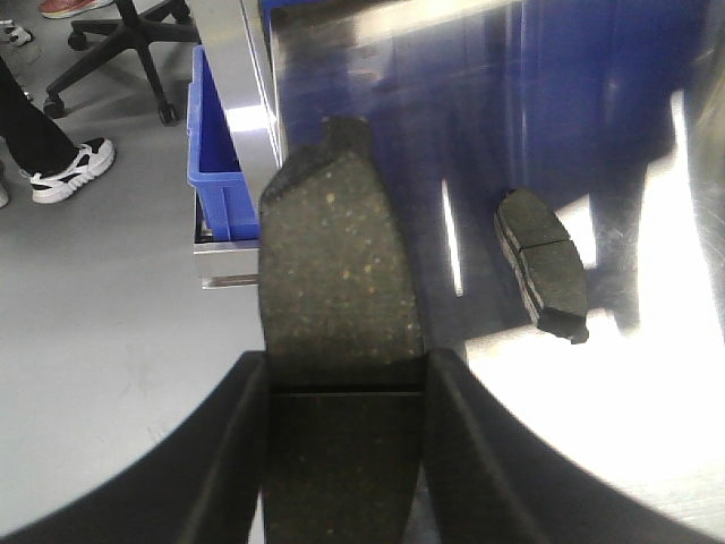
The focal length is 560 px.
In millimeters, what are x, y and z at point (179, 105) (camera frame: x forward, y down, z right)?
(1768, -445, -533)

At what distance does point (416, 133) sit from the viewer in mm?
444

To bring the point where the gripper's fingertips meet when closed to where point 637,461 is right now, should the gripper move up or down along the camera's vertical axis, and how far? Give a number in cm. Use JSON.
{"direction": "down", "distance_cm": 8.0}

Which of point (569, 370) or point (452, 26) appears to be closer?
point (569, 370)

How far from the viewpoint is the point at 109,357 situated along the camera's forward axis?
1.258 metres

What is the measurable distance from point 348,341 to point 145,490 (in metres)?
0.051

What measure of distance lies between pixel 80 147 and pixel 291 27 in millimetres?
1331

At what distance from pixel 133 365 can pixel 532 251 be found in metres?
1.099

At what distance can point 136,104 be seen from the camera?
1792mm

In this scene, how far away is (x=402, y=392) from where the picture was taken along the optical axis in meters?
0.113

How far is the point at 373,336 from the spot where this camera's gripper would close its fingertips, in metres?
0.015

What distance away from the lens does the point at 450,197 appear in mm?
401

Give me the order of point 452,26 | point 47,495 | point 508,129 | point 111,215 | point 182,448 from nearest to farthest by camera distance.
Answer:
point 182,448, point 508,129, point 452,26, point 47,495, point 111,215

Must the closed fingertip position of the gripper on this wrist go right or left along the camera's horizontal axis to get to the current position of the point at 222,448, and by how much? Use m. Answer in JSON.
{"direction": "left", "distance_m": 0.018}

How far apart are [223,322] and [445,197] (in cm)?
97.8

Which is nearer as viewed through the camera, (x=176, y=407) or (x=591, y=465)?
(x=591, y=465)

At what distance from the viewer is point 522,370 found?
32.1 cm

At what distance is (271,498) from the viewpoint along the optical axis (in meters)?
0.117

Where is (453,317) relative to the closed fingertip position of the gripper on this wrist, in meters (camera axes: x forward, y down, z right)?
(0.223, 0.013, 0.064)

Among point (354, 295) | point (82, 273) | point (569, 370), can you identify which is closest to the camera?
point (354, 295)

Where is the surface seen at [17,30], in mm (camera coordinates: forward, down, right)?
(2008, -777, -1183)

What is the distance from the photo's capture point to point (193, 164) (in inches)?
33.39

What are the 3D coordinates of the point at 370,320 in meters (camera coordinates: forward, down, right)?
(0.113, 0.015, 0.004)

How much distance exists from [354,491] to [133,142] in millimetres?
1740

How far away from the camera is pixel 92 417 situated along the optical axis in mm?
1176

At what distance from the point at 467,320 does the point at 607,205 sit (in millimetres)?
134
